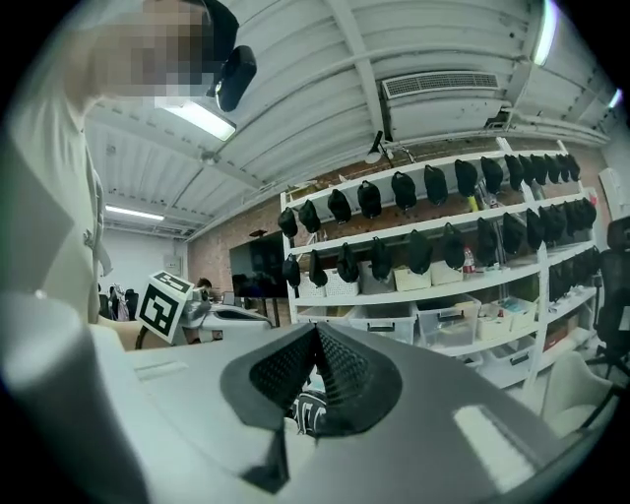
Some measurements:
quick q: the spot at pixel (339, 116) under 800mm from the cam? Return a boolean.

False

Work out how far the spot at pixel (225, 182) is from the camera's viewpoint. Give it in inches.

~86.3in

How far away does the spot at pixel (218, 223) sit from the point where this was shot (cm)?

~297.4cm

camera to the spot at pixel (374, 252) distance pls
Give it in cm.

~86.3cm

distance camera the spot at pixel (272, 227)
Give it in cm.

~219.6cm

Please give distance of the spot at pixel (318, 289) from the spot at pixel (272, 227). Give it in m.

~1.442m

